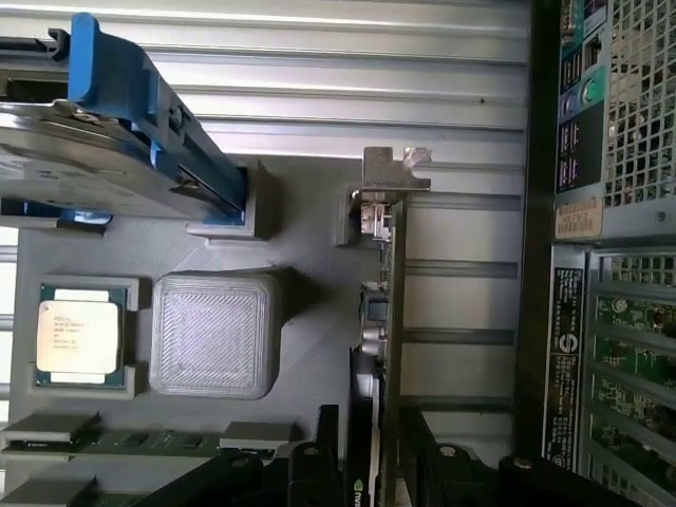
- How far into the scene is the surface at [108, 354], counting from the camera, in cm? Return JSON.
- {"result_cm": 21.6}
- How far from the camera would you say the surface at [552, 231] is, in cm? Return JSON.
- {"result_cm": 22.3}
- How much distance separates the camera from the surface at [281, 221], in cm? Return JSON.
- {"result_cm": 23.5}
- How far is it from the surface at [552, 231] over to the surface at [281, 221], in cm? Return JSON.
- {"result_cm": 14.9}
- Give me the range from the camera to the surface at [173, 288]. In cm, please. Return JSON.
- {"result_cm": 9.4}
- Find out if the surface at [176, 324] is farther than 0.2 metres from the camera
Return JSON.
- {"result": false}
